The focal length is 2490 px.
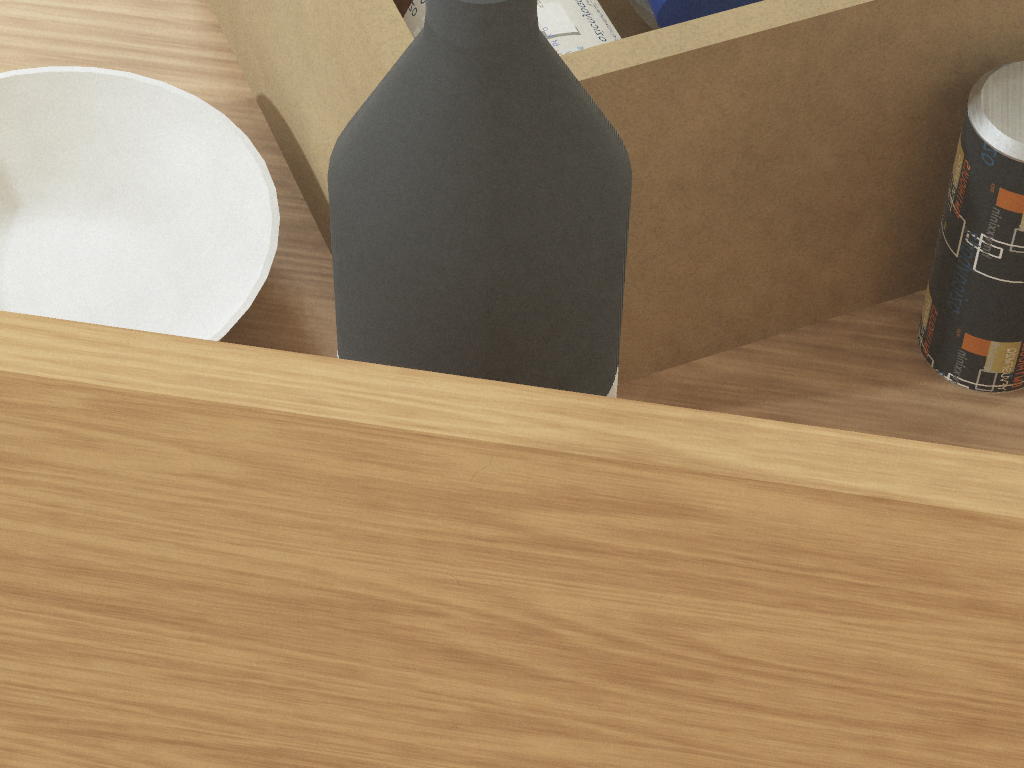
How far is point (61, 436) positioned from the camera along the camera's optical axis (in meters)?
0.664

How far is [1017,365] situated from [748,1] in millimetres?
196

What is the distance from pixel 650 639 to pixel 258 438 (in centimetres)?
12.6

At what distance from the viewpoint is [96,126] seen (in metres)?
1.024

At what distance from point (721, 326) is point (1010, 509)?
352 millimetres

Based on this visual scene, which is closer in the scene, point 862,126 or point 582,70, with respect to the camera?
point 582,70

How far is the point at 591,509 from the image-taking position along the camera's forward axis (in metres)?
0.649

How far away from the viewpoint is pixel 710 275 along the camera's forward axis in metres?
0.941

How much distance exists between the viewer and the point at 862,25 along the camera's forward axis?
86.9 centimetres

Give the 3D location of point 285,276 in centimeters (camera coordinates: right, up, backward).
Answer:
(-9.1, 4.3, -100.3)

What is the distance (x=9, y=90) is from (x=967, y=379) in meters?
0.404

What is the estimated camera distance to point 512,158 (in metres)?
0.677

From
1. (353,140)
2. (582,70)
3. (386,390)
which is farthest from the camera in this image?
(582,70)

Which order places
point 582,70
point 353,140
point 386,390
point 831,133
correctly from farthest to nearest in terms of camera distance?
point 831,133, point 582,70, point 353,140, point 386,390

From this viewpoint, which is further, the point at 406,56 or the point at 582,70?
the point at 582,70

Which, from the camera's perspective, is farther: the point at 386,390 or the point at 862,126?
the point at 862,126

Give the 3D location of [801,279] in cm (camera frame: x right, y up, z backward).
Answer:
(11.2, 4.1, -96.6)

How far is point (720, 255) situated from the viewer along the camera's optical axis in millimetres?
935

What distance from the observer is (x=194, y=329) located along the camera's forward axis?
0.967 meters

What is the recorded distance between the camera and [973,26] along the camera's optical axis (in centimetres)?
89.3

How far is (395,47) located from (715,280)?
17.3 cm

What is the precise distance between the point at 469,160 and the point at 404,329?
6.1 centimetres

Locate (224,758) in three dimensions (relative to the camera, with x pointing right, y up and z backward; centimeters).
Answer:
(-9.0, -11.8, -78.1)
